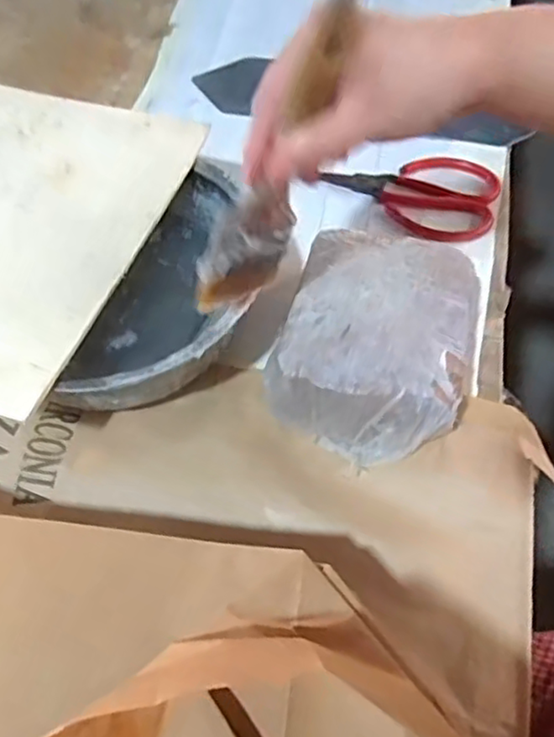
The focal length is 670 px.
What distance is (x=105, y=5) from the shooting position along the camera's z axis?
77.1cm

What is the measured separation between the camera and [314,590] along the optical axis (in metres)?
0.297

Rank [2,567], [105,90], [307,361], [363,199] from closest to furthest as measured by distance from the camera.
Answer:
[2,567], [307,361], [363,199], [105,90]

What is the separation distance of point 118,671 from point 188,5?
0.729 meters

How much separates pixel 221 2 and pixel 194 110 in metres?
0.198

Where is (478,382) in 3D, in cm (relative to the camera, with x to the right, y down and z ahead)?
(13.9, 1.2, 47.0)

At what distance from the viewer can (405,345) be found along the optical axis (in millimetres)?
415

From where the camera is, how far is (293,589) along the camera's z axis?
297mm

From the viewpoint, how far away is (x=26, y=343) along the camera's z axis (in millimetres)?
401

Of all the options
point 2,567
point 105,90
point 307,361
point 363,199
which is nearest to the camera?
point 2,567

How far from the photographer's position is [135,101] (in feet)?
2.213

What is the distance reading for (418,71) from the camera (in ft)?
1.040

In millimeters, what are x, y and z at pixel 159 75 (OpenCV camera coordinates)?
(-123, -300, 696)

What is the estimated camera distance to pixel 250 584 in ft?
0.984

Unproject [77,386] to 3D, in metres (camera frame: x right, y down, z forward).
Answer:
(-0.118, 0.012, 0.386)

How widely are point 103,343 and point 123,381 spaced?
64mm

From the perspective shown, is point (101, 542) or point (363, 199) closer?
point (101, 542)

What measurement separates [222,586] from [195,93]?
1.758 ft

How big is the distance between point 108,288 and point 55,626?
0.698ft

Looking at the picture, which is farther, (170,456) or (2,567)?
(170,456)

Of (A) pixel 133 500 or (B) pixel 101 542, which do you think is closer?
(B) pixel 101 542

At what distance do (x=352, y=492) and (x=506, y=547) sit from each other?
96 mm

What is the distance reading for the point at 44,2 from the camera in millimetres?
785
